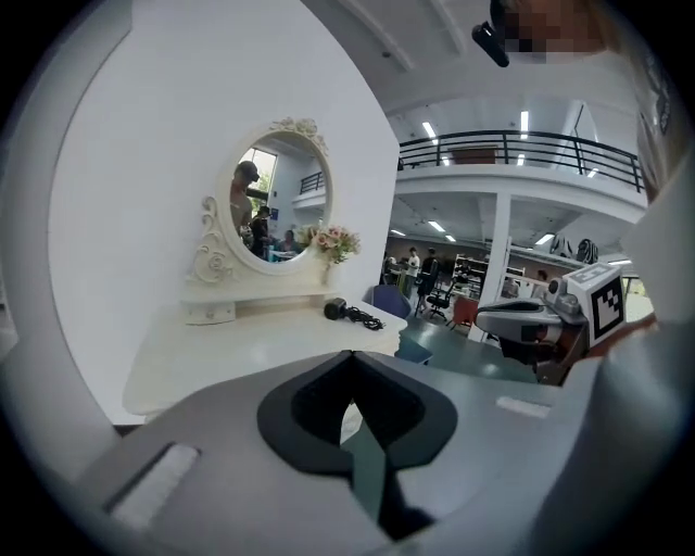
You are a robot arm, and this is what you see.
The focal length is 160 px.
- I want to know how far the surface at 317,236 is from the camera. (in metres) Answer in JSON.
- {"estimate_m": 0.69}
- whether the surface at 306,257 is farther from the viewer than the surface at 457,332
Answer in JSON.
- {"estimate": false}
- Need depth of the surface at 464,232 from the camera. (in metres) Answer in JSON.
- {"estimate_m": 4.33}
